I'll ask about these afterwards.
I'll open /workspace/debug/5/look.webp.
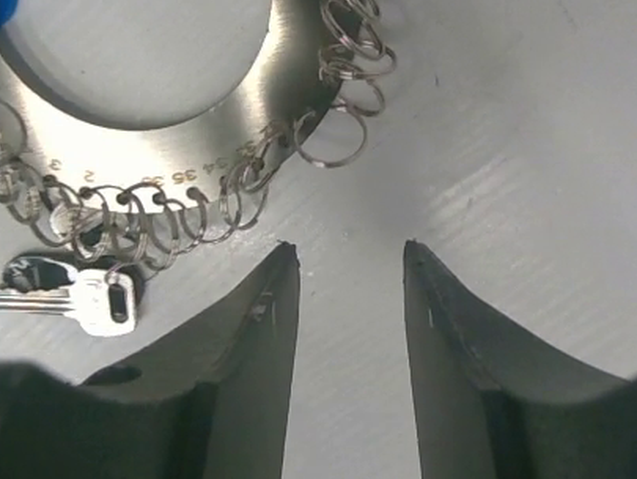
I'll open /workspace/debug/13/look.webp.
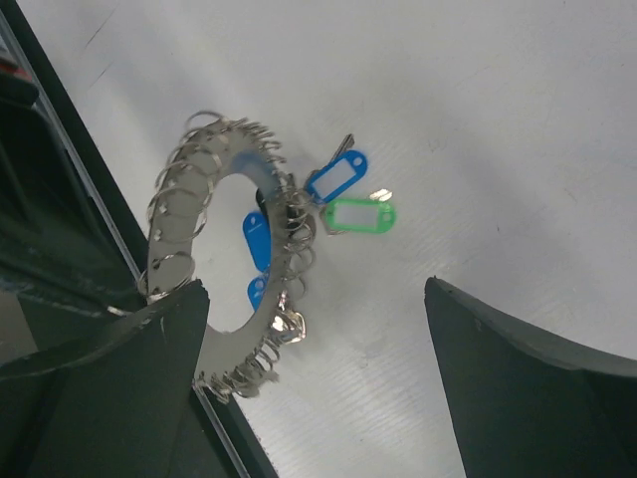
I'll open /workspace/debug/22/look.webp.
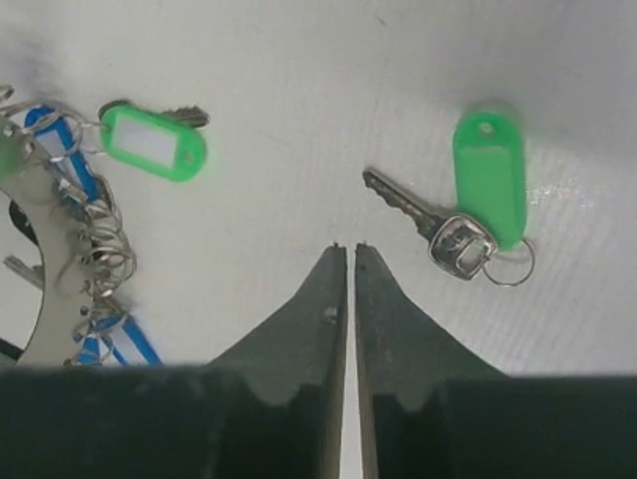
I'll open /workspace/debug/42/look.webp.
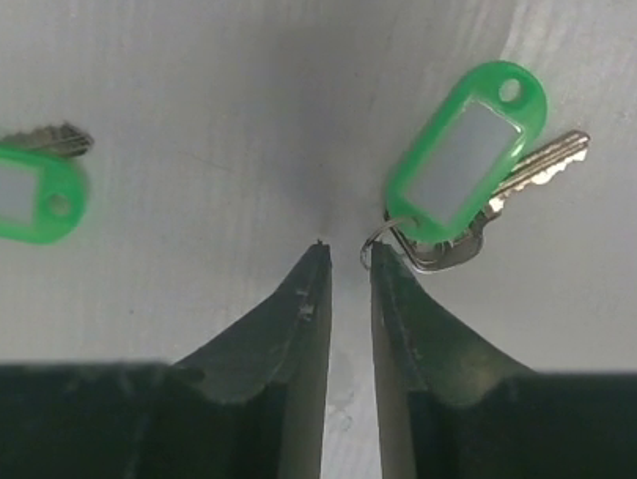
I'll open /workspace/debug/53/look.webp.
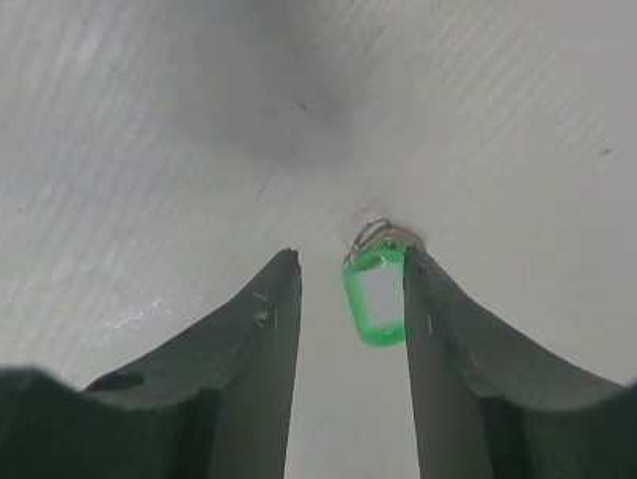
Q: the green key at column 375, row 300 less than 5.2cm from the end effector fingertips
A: nope
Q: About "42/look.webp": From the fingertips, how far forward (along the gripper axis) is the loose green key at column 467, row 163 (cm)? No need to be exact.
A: 2
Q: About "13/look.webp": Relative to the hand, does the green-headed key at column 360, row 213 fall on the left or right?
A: right
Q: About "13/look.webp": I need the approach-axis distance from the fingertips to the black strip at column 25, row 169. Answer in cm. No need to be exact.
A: 2
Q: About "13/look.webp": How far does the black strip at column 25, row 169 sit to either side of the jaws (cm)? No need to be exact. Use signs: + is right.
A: -10
